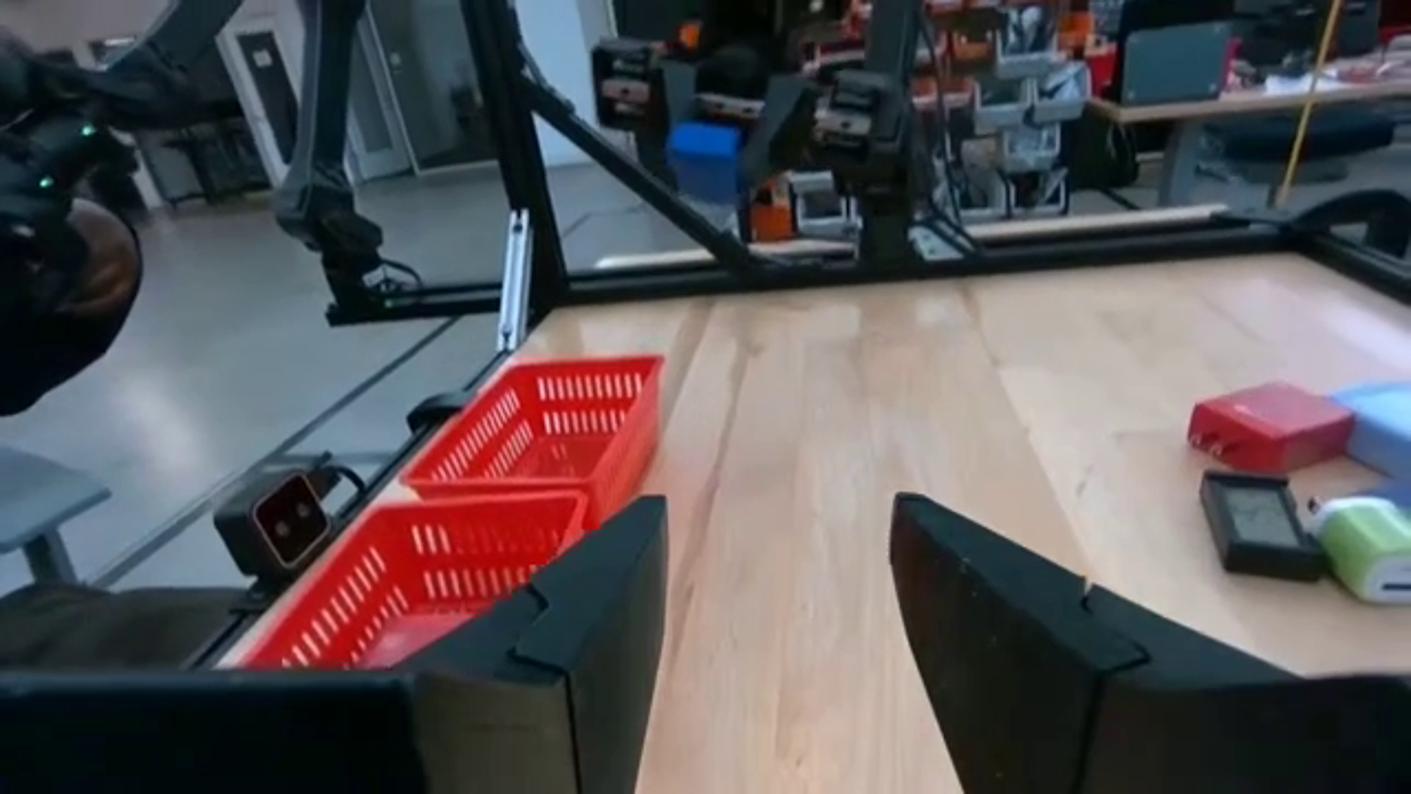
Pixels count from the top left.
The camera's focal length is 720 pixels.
Operator: From this photo, how wide is the blue block at <702, 144>, in inches? Reply in plain English.
Robot: Something like 1.5 inches.
Operator: camera to the red block at <1271, 428> distance pls
(in inches) Reply in plain English.
Robot: 14.2 inches or so.
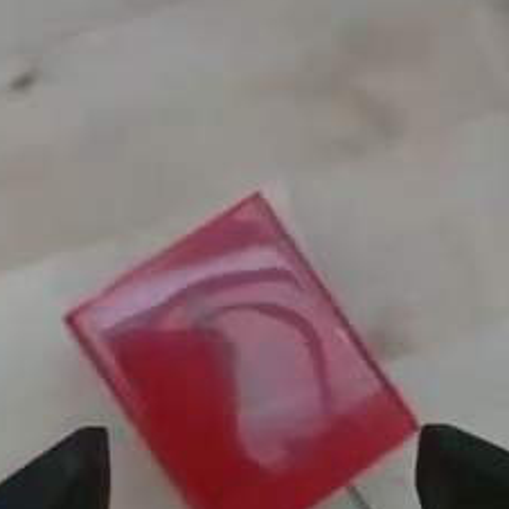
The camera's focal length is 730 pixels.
Operator: From this photo, how wide is the pink charger at <264, 406>, in inches? Reply in plain English.
Robot: Something like 1.7 inches.
Operator: camera to the pink charger at <264, 406> distance pls
(in inches) Reply in plain English.
Robot: 5.3 inches or so.
